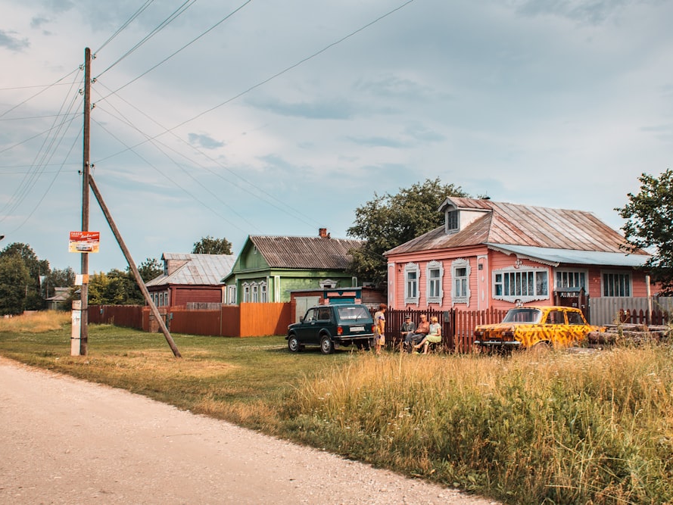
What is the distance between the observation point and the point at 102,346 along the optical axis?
25.9m

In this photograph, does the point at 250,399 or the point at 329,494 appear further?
the point at 250,399

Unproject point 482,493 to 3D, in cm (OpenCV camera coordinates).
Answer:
(125, 205, 544)

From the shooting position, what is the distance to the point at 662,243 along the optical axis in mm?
20840

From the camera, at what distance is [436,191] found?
40328 millimetres

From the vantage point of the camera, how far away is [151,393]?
1135cm

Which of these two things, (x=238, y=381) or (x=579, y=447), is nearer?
(x=579, y=447)

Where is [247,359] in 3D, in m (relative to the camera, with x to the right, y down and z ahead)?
(-2.66, 3.19, 19.08)

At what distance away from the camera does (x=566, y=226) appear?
31.1m

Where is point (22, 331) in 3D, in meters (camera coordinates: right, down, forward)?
(-18.86, 4.73, 38.52)

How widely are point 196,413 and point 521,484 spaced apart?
5256 mm

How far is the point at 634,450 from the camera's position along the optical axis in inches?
216

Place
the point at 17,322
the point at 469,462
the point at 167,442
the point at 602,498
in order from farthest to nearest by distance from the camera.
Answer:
the point at 17,322 > the point at 167,442 > the point at 469,462 > the point at 602,498

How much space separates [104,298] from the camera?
7590cm

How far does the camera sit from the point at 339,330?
20.7 meters

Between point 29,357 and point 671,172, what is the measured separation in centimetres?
2066

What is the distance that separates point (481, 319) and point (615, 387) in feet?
37.9

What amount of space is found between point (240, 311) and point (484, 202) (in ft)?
44.7

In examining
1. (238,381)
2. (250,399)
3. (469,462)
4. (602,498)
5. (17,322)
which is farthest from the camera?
(17,322)

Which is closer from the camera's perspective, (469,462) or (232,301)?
(469,462)

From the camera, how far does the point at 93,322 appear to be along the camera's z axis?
5400 cm

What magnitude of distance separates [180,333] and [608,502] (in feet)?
121

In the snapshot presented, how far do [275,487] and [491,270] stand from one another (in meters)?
21.8
